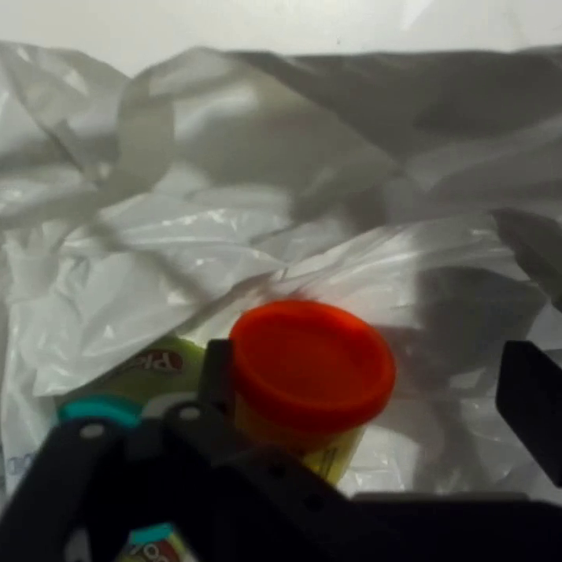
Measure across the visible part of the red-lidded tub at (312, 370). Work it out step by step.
Real span ~ 4.7 cm
Opposite edges: (229, 334), (373, 417)
Span in the image = sqrt((373 - 229)**2 + (417 - 334)**2) = 166 px
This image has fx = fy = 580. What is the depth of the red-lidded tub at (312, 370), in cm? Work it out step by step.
Depth = focal length * real span / span in the image = 580 * 4.7 / 166 = 16.4 cm
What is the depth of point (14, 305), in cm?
15.1
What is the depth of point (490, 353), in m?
0.182
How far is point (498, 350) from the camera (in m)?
0.181
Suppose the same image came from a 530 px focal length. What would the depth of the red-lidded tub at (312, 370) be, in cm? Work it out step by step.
Depth = focal length * real span / span in the image = 530 * 4.7 / 166 = 15.0 cm
